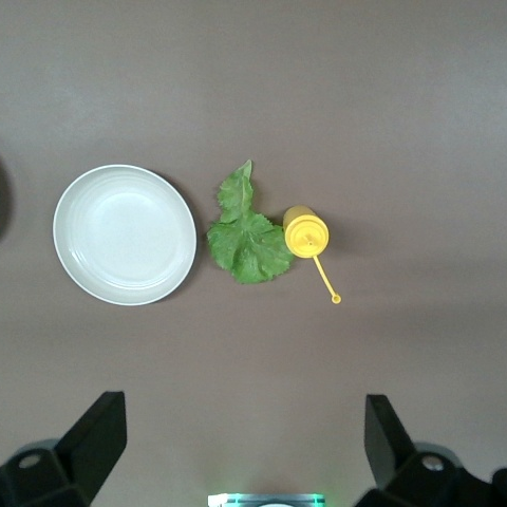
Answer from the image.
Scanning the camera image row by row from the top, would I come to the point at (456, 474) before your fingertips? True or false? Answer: False.
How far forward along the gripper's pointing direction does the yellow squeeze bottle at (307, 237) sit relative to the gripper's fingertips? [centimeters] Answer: 28.3 cm.
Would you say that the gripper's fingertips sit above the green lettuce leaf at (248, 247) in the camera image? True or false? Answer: False.
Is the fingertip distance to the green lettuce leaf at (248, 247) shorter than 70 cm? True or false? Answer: True.
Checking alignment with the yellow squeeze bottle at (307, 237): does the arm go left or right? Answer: Right.
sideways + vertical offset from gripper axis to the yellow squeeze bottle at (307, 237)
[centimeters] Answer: Right 4.7 cm and up 4.7 cm.
